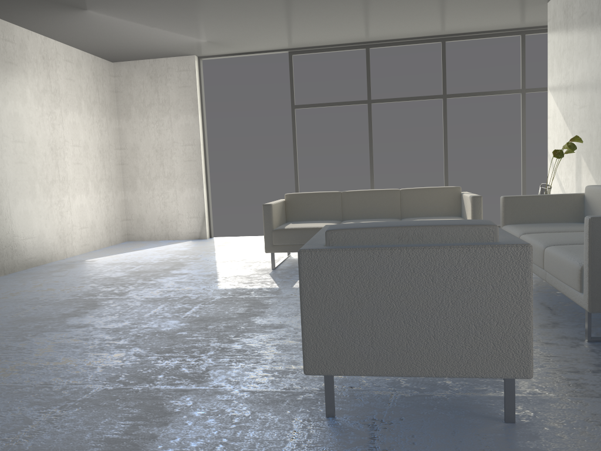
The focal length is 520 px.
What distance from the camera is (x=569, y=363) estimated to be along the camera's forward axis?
2189mm

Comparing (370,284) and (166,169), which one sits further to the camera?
(166,169)

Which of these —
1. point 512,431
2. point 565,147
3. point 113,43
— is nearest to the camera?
point 512,431

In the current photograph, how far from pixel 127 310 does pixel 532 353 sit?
2.60 meters

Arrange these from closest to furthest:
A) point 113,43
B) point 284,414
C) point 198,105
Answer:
point 284,414 < point 113,43 < point 198,105

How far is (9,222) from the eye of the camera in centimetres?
515

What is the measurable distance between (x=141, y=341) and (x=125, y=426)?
99 cm

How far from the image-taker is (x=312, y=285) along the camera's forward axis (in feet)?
5.74

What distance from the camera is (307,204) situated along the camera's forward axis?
5.16m

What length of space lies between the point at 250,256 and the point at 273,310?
2.28m

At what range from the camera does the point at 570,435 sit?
1.61m

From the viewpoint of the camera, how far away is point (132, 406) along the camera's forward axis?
1972 mm

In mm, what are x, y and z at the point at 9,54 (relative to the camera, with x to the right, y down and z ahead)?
(-2922, -1713, 5229)

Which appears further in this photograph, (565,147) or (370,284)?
(565,147)

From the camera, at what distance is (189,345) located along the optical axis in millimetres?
2663

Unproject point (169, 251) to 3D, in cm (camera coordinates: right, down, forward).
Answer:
(-155, 31, 618)

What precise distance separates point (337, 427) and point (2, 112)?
16.0 feet

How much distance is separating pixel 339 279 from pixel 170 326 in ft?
5.33

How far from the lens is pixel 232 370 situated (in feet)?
7.50

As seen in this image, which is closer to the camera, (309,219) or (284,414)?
(284,414)

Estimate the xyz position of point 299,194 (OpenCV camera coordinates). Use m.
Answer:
(-0.01, -0.31, 5.17)

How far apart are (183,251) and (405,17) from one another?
3658 mm

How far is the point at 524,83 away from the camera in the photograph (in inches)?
257
